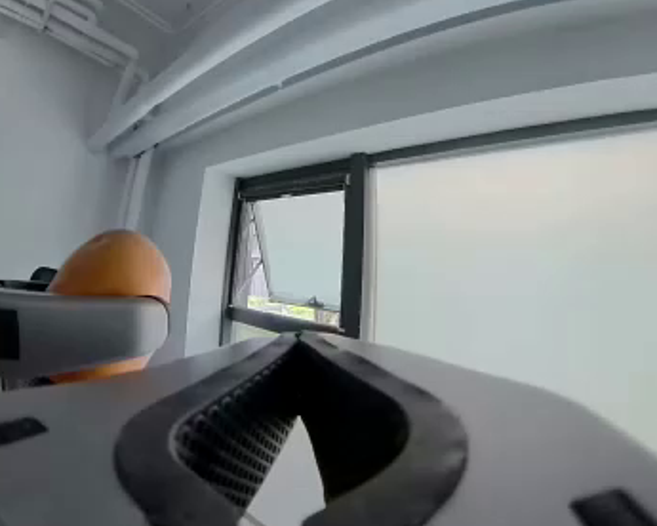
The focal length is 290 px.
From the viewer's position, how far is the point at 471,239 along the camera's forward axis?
3.715 feet

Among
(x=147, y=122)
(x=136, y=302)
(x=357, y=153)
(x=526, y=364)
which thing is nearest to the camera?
(x=136, y=302)

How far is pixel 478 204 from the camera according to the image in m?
1.11

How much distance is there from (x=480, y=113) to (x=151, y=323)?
3.580 feet

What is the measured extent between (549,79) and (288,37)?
880mm

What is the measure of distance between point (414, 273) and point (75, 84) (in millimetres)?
2689

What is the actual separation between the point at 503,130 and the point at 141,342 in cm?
128.1

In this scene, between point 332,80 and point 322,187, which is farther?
point 322,187

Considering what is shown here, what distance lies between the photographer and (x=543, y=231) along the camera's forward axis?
989 mm

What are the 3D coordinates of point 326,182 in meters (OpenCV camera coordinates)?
(-0.006, -0.406, 1.418)

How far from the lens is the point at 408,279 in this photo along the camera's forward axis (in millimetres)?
1269

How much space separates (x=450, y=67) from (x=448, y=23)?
15.4 cm

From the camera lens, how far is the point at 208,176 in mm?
1558

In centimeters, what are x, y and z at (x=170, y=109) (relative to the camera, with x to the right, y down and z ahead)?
(-84.8, -78.7, 124.5)

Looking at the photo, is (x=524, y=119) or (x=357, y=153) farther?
(x=357, y=153)

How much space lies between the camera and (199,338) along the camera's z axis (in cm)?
161.2

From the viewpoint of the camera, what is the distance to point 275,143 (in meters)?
1.24

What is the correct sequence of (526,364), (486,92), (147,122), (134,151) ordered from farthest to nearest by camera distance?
(134,151) → (147,122) → (526,364) → (486,92)

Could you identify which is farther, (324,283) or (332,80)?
(324,283)

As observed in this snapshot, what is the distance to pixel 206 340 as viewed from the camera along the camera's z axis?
5.429 feet

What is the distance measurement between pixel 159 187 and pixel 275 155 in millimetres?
1112

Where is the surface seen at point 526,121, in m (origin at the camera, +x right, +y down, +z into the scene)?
(0.752, -0.478, 0.879)

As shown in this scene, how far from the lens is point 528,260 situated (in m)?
1.02
